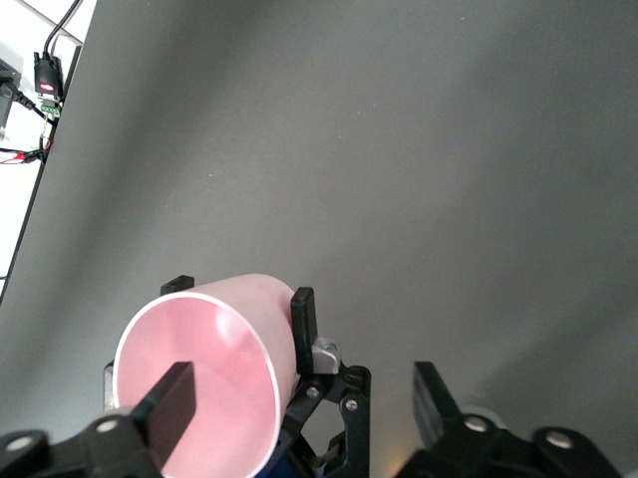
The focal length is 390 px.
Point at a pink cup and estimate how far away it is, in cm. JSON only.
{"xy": [226, 326], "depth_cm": 22.9}
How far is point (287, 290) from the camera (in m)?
0.206
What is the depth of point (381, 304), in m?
0.644
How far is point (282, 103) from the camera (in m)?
0.532
